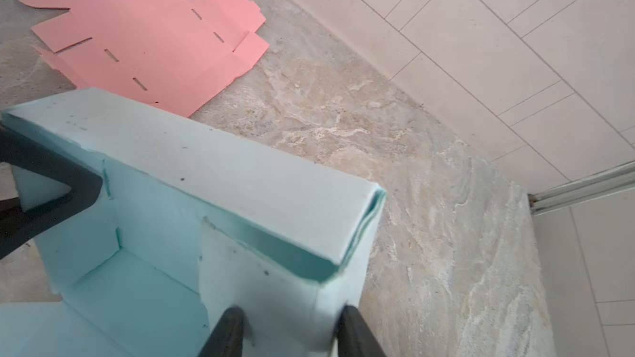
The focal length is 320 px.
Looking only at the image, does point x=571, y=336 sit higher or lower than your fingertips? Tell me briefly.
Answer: Point x=571, y=336 is lower in the image.
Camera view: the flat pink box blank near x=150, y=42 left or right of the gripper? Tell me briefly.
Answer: Going by the photo, left.
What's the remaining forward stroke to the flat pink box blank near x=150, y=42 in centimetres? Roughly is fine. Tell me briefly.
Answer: I'd say 36 centimeters.
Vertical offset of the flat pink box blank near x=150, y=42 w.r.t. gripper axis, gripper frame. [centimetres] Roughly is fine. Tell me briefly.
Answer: Estimate: 1 centimeter up.
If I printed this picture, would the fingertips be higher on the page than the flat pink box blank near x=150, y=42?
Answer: No.
